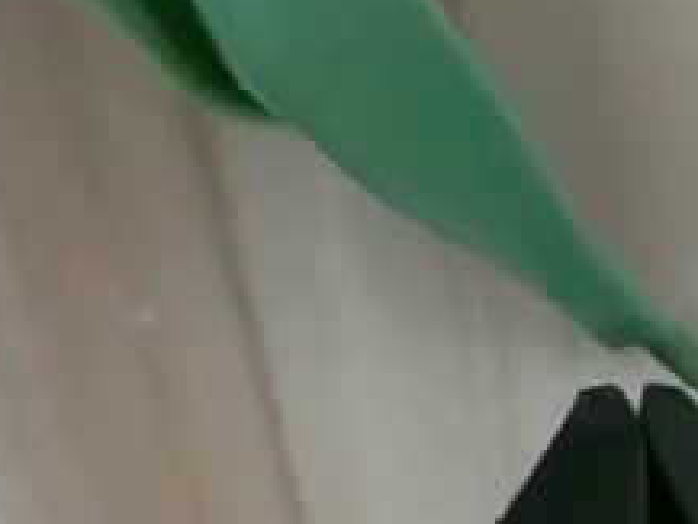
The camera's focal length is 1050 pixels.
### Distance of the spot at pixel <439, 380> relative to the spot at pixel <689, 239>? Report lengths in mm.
32

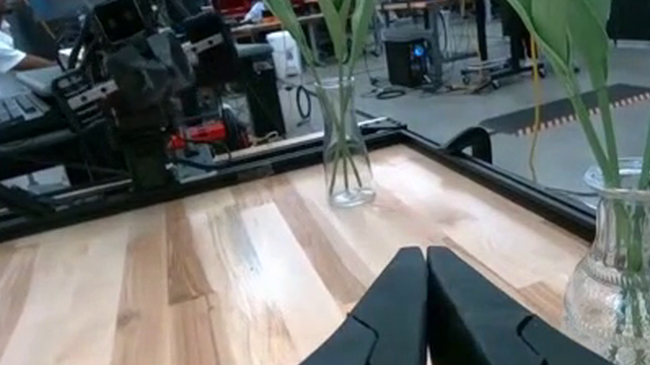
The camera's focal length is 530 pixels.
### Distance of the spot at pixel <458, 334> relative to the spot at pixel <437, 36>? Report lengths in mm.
5405

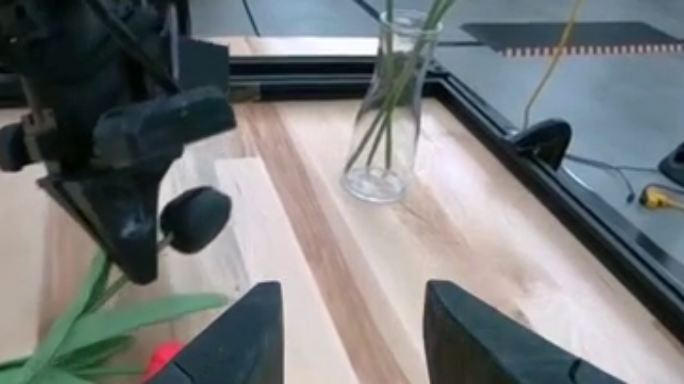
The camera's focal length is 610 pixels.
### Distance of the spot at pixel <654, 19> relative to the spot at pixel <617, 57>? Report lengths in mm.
1015

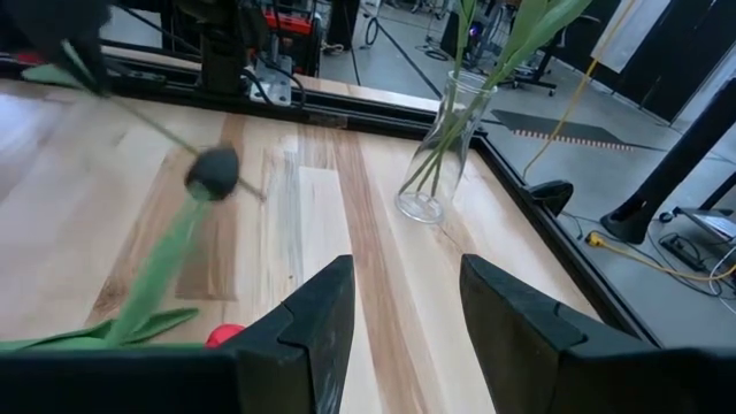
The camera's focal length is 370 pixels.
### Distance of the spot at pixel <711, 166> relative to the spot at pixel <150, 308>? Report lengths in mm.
4731

